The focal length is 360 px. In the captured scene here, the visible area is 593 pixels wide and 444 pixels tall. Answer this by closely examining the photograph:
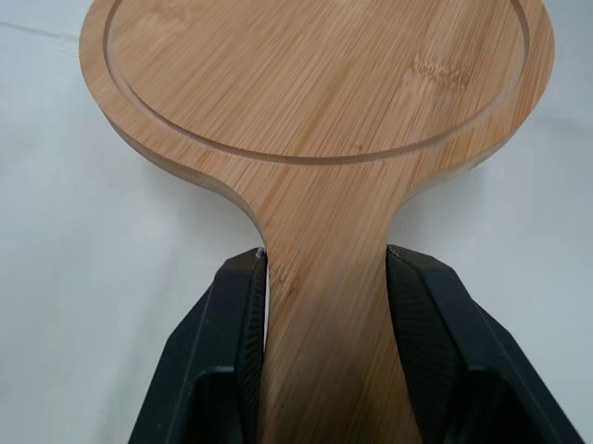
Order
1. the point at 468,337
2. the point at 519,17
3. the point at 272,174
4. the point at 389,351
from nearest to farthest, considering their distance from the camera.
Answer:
the point at 468,337 → the point at 389,351 → the point at 272,174 → the point at 519,17

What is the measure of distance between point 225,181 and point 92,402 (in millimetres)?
101

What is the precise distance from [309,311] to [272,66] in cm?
9.0

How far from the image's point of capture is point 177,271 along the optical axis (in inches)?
6.43

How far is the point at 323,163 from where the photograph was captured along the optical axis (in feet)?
0.36

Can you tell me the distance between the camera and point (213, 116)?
12.0cm

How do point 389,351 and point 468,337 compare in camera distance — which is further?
point 389,351

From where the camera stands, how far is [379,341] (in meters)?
0.08

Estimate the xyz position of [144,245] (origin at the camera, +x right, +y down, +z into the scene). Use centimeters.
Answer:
(-7.2, 1.0, 16.9)

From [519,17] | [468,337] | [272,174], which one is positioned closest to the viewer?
[468,337]

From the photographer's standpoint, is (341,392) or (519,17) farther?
(519,17)

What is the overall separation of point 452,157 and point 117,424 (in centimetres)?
14.8

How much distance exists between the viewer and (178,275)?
0.16m

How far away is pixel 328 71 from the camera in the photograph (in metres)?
0.13

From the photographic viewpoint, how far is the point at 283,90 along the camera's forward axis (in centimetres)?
12.4

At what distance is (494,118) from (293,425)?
109 millimetres

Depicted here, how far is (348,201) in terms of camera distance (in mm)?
103

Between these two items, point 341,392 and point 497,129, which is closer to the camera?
point 341,392

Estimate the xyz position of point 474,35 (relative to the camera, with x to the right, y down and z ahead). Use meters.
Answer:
(0.068, -0.072, 0.137)

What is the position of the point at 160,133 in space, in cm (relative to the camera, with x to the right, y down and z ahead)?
(-4.5, -2.9, 11.7)

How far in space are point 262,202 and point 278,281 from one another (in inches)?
0.98

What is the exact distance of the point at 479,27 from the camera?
13.9cm

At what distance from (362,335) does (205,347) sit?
39mm
